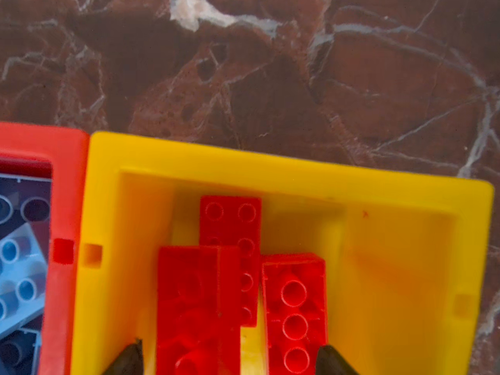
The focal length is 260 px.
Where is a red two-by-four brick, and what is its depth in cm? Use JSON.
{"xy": [197, 374], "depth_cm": 10.5}
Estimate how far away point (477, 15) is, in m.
0.148
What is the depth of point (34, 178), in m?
0.129
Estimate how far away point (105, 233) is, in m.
0.079
